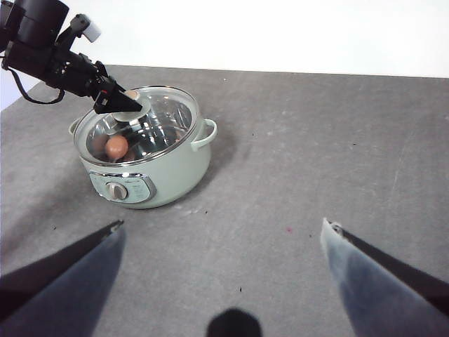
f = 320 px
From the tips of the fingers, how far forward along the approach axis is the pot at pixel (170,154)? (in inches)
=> 15.4
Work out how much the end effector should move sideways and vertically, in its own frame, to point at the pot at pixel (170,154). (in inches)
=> 3.9 left / 4.0 down
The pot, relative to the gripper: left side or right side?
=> left
